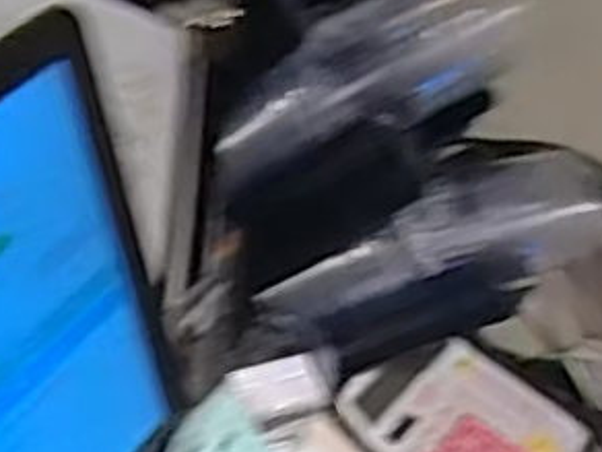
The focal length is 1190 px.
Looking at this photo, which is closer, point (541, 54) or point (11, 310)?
point (11, 310)

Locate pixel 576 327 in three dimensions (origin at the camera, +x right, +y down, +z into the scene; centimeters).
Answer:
(18.6, 6.9, 80.7)

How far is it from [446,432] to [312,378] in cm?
11.3

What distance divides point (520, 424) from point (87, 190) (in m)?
0.435

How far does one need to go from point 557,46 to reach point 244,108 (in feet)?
0.718

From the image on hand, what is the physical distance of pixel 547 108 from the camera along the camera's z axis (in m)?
0.802

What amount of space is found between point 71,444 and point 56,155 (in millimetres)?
127

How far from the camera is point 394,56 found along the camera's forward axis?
0.667 metres

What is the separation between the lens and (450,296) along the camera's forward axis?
70.7 centimetres

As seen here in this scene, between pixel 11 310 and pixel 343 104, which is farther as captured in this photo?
pixel 343 104

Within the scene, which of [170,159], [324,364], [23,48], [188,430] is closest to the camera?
[23,48]

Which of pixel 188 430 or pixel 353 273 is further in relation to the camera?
pixel 353 273

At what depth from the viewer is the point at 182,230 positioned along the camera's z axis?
69.1 centimetres

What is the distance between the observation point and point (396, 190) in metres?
0.710

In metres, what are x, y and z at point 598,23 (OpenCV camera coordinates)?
(0.183, -0.124, 0.745)

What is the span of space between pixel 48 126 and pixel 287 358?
13.99 inches

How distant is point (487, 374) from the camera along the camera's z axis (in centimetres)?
83.1

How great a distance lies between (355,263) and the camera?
72.9cm

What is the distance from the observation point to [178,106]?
648 millimetres

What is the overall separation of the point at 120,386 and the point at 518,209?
0.261 meters

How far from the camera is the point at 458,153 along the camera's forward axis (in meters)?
0.758

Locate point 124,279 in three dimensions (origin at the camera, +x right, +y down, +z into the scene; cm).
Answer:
(-7.4, 2.3, 50.1)

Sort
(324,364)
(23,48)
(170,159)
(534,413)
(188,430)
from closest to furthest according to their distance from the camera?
1. (23,48)
2. (188,430)
3. (170,159)
4. (324,364)
5. (534,413)
